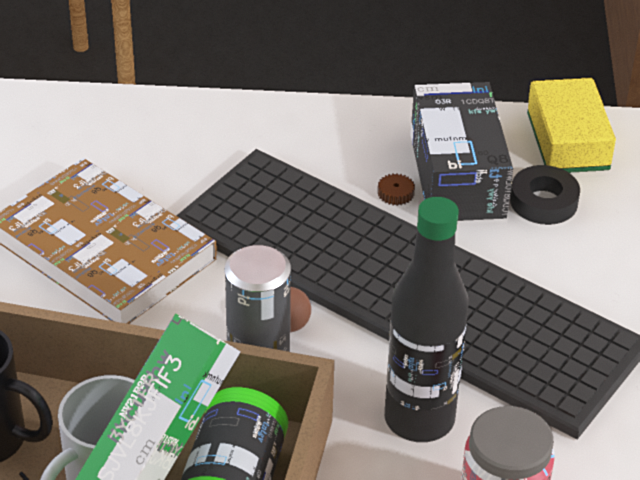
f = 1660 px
- How far does the camera sit from the can located at (258, 297)?
- 1.32 m
- Under 0.8 m from the camera, the sponge located at (571, 125)? Reply YES or NO.
- NO
- Determine the distance from the book located at (104, 241) to the sponge located at (571, 125).
- 0.47 m
- Depth of the book located at (104, 241) from the viewer?
- 1.51 m
- What's the distance from my viewpoint to the mug located at (13, 406)?
- 1.32 m
